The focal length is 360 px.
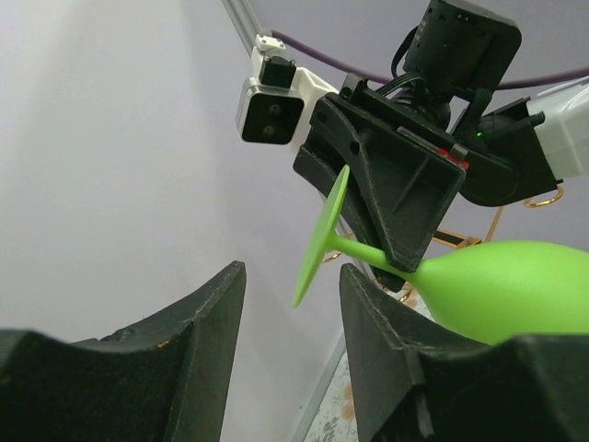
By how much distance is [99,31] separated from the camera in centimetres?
47.2

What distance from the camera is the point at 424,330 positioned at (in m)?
0.080

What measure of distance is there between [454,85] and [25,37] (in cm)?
46.6

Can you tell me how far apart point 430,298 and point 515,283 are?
0.130 feet

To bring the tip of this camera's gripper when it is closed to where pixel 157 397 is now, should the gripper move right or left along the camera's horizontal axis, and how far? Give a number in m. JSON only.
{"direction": "left", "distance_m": 0.019}

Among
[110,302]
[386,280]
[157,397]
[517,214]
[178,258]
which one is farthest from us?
[517,214]

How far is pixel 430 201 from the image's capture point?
19.9 cm

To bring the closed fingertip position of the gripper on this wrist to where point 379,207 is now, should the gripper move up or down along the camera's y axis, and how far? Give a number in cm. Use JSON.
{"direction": "up", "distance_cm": 2.8}

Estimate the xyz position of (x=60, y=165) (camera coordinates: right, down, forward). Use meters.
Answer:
(-0.272, -0.070, 0.407)

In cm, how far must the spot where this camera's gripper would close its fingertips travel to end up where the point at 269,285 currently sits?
49.3

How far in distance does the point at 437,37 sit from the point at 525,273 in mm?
172

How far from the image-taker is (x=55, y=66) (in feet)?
1.391

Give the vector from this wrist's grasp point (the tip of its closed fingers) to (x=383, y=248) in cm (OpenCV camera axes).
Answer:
(4.6, -0.8, 2.5)

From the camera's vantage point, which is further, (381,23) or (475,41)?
(381,23)

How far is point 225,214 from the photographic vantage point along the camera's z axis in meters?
0.581

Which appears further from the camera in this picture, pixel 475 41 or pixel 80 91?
pixel 80 91

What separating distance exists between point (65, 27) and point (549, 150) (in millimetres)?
541

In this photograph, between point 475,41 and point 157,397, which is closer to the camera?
point 157,397

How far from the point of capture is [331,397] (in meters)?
0.638

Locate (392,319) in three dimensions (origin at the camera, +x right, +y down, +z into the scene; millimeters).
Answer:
(24, 23, 88)

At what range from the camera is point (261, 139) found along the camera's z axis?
0.274 meters

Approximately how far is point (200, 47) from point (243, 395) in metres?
0.570

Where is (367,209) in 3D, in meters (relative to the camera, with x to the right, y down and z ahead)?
(0.039, -0.009, 0.198)

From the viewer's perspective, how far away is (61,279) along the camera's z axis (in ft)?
1.264

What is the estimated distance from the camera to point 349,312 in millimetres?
122

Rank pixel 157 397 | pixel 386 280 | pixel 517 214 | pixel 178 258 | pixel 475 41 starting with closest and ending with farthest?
pixel 157 397, pixel 386 280, pixel 475 41, pixel 178 258, pixel 517 214

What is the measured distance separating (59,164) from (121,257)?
0.128 metres
